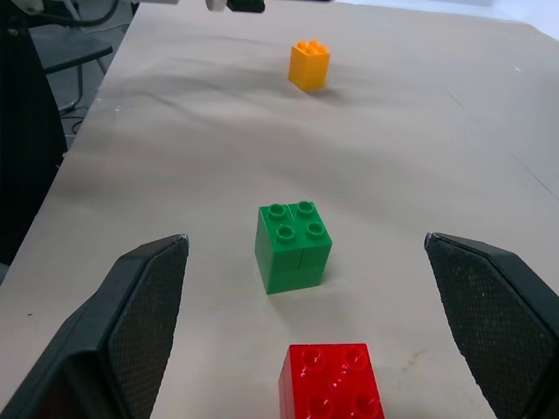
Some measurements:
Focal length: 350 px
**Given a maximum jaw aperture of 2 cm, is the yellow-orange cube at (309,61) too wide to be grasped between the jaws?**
yep

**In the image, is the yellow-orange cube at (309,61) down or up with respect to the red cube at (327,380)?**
up

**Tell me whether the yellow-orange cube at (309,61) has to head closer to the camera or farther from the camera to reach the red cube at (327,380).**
closer

